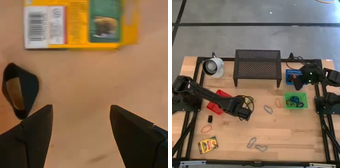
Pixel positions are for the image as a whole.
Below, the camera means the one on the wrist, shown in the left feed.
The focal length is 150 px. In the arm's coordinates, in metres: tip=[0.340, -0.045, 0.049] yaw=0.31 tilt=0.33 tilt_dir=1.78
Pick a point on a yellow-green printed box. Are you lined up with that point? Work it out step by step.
Yellow-green printed box: pixel (79, 23)
Going straight down, the gripper lands at: (75, 101)
Gap right in the picture ≈ 0.005 m
Gap up in the picture ≈ 0.080 m
Picture right, in the arm's axes = (cos(yaw), sin(yaw)) = (cos(0.31), sin(0.31)) = (0.952, 0.305)
Picture up, in the arm's axes = (-sin(yaw), cos(yaw)) = (-0.305, 0.952)
Move = gap right × picture right + gap up × picture up = 0.005 × (0.952, 0.305) + 0.080 × (-0.305, 0.952) = (-0.020, 0.078) m
Target = tip + move = (0.340, -0.045) + (-0.020, 0.078) = (0.320, 0.033) m
Length of the move = √((-0.020)² + 0.078²) = 0.081 m
Lined up (within 0.02 m)? 0.081 ≥ 0.02, so no
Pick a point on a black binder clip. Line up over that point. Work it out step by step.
Black binder clip: pixel (20, 91)
Going straight down, the gripper lands at: (75, 101)
Gap right in the picture ≈ -0.059 m
Gap up in the picture ≈ 0.012 m
Picture right, in the arm's axes = (cos(yaw), sin(yaw)) = (cos(0.31), sin(0.31)) = (0.952, 0.305)
Picture up, in the arm's axes = (-sin(yaw), cos(yaw)) = (-0.305, 0.952)
Move = gap right × picture right + gap up × picture up = -0.059 × (0.952, 0.305) + 0.012 × (-0.305, 0.952) = (-0.060, -0.007) m
Target = tip + move = (0.340, -0.045) + (-0.060, -0.007) = (0.280, -0.052) m
Length of the move = √((-0.060)² + (-0.007)²) = 0.060 m
Already lined up (within 0.02 m)? 0.060 ≥ 0.02, so no
